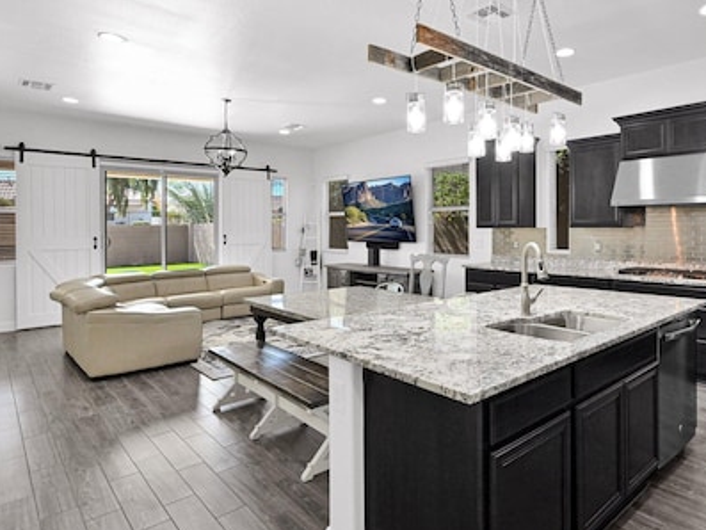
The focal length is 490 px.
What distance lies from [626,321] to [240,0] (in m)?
3.09

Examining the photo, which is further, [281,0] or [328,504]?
[281,0]

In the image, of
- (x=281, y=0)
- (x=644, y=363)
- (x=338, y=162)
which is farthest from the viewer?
(x=338, y=162)

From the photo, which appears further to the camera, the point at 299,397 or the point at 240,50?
the point at 240,50

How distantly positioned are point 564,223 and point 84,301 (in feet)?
15.9

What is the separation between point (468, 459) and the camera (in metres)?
1.54

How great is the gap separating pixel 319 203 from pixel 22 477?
23.0ft

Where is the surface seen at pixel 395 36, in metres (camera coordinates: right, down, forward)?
(0.35, -1.82, 3.78)

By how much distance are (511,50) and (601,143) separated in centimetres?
152

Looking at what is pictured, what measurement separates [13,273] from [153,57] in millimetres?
4128

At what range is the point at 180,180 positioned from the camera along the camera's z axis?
336 inches

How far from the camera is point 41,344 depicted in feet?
20.7

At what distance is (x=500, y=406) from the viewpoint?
61.1 inches

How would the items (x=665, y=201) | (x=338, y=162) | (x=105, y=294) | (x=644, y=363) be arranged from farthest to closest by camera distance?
1. (x=338, y=162)
2. (x=105, y=294)
3. (x=665, y=201)
4. (x=644, y=363)

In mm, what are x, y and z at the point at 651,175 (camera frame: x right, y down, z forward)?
(2720, -814, 4104)

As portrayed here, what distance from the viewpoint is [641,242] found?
4.58 meters

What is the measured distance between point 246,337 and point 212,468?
9.96 ft

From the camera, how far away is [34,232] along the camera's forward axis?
714 centimetres

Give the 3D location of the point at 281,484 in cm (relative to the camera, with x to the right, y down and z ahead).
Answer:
(-34, 112, 274)

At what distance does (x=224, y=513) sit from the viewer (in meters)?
2.52

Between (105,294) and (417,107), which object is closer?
(417,107)

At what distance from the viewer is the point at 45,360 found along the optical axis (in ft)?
18.2

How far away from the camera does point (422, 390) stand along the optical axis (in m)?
1.69
